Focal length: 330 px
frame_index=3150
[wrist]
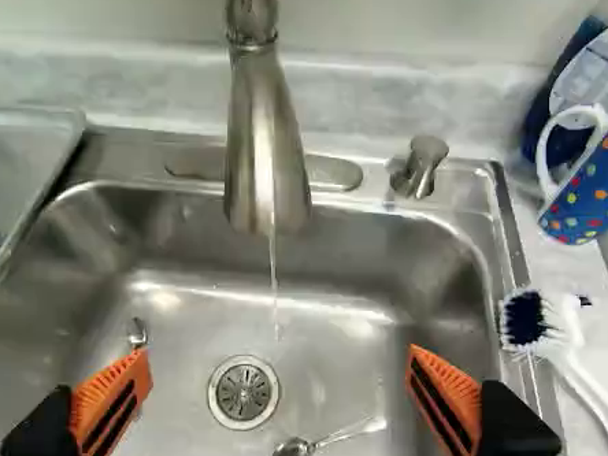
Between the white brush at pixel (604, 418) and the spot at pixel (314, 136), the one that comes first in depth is the white brush at pixel (604, 418).
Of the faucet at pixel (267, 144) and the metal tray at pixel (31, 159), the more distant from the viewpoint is the metal tray.
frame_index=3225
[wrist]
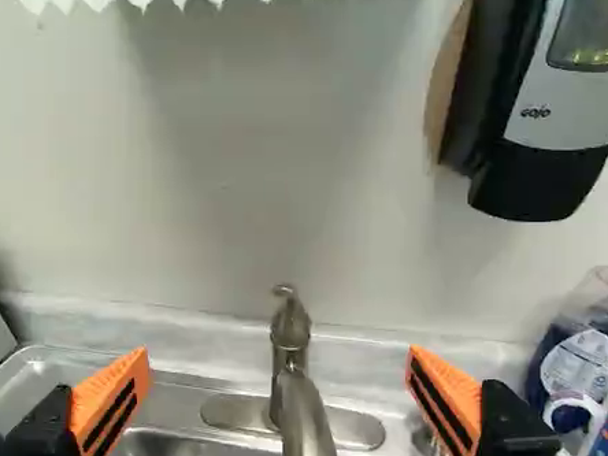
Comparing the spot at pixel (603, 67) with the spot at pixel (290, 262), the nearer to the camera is the spot at pixel (603, 67).
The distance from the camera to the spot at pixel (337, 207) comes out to 0.42m.
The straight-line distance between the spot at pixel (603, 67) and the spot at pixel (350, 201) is 0.23m.
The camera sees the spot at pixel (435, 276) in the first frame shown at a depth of 0.45m.
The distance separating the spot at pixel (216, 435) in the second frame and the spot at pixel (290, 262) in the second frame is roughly 0.26m.
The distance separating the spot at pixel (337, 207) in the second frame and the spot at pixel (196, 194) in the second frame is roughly 0.18m.
